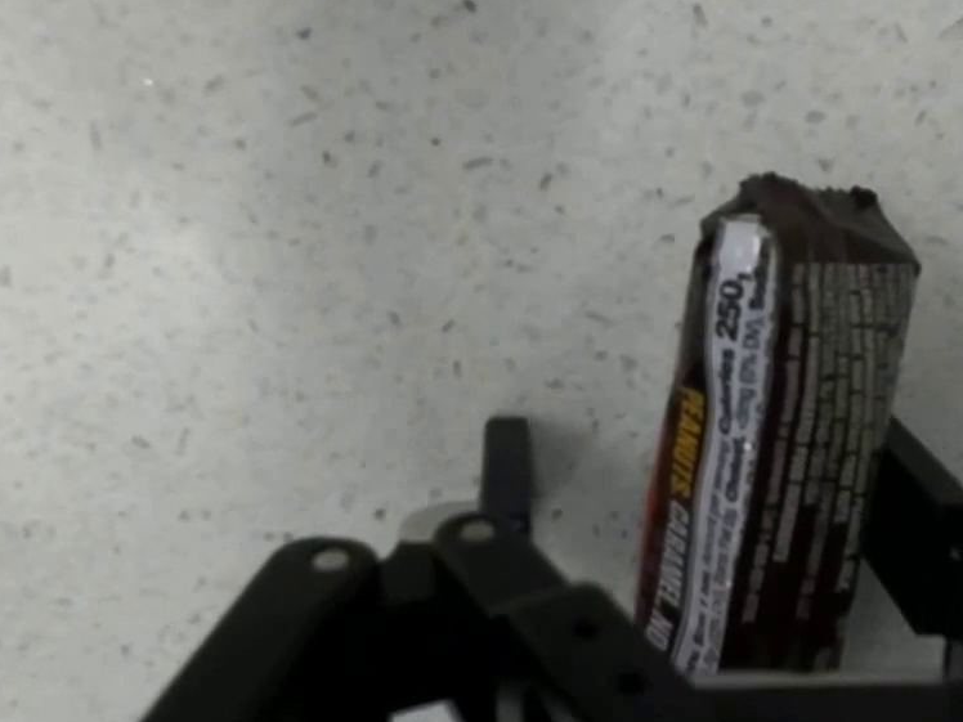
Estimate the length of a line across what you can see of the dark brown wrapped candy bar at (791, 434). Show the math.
True span ≈ 3.3 cm
Opposite edges: (665, 410), (879, 451)
Span in pixels = √((879 − 665)² + (451 − 410)²) = 218 px
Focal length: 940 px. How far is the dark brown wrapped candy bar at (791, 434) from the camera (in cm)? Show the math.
Depth = focal length × true span ÷ span in pixels = 940 × 3.3 ÷ 218 = 14.2 cm
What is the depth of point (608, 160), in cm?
15.1
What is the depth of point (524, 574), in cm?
11.0
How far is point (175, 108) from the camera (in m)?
0.145
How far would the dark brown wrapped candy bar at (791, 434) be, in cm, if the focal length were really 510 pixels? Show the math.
Depth = focal length × true span ÷ span in pixels = 510 × 3.3 ÷ 218 = 7.7 cm
